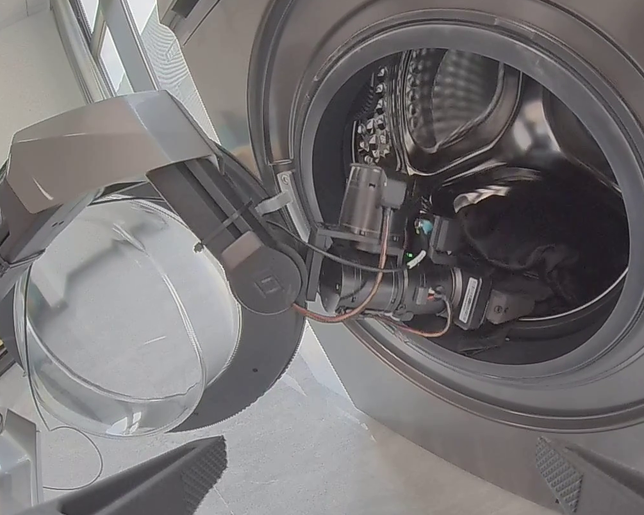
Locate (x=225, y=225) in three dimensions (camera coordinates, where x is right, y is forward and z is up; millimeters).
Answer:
(-67, 228, 22)

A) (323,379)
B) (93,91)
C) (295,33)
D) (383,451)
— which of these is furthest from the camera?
(93,91)

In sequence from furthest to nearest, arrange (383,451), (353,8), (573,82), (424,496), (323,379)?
(323,379)
(383,451)
(424,496)
(353,8)
(573,82)

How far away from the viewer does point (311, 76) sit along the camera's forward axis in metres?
0.251

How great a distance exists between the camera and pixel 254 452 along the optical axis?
676 millimetres

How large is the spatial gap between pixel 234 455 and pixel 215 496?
0.345ft

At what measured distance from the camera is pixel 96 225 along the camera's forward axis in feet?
1.024

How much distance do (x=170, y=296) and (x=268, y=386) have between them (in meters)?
0.213

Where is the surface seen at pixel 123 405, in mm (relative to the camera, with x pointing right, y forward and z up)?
(-225, 328, -160)

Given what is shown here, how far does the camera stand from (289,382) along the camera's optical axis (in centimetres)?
83.1

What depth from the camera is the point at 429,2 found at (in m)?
0.153

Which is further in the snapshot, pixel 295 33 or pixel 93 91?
pixel 93 91

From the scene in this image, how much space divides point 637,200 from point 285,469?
2.345 ft

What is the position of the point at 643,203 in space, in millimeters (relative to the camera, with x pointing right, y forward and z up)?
(164, 123, 31)

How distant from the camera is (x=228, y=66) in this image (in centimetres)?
31.2

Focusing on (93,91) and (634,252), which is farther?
(93,91)

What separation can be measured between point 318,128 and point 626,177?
0.229 meters

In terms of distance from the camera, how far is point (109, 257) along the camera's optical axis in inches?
12.30

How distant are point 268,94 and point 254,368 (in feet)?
1.106

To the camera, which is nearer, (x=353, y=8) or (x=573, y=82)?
(x=573, y=82)

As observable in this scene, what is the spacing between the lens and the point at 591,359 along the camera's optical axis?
192mm

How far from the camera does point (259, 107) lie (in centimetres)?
31.7

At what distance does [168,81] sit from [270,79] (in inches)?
83.52
